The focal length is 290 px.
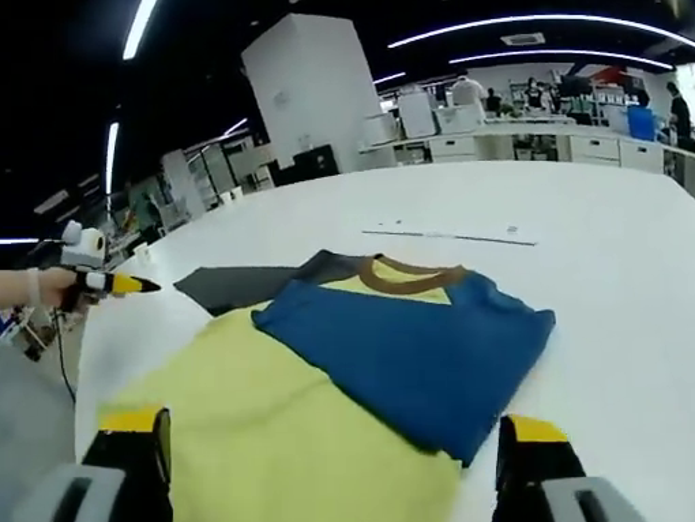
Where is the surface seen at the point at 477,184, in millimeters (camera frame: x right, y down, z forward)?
(312, -186, 625)

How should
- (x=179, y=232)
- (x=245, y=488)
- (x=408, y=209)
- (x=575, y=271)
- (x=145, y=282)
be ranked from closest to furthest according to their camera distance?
(x=245, y=488) < (x=575, y=271) < (x=145, y=282) < (x=408, y=209) < (x=179, y=232)

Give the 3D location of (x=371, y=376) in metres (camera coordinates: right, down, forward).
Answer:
(0.019, 0.088, 0.207)

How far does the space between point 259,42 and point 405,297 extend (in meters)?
3.756

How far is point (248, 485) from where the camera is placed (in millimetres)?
140

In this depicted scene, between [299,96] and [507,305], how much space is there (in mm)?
3229

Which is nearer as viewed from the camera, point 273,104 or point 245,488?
point 245,488

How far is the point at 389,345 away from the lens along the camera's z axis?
0.771 feet

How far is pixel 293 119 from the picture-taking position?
116.42 inches

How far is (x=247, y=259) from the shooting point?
1.861 ft

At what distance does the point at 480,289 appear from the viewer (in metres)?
0.266

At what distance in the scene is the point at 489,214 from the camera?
1.454 feet

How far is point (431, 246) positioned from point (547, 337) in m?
0.231

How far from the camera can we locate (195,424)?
19.8 cm

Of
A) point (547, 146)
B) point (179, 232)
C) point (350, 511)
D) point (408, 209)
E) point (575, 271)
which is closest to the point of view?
point (350, 511)

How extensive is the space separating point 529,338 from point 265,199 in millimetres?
1302

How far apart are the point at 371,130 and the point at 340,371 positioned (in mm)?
2690

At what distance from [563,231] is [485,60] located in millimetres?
6618

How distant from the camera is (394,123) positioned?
2.503 m

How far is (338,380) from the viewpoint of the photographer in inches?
8.34

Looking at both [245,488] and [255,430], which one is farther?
[255,430]

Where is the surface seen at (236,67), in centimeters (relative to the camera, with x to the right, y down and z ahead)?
(-153.6, -284.0, 323.9)

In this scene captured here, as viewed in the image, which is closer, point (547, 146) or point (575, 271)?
point (575, 271)
